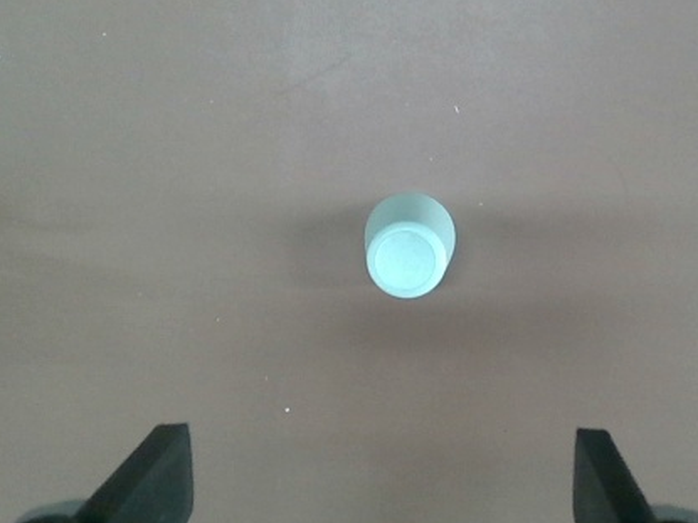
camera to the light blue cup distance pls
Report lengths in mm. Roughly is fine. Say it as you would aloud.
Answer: four hundred fifty-five millimetres
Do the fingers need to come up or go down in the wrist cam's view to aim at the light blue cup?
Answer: up
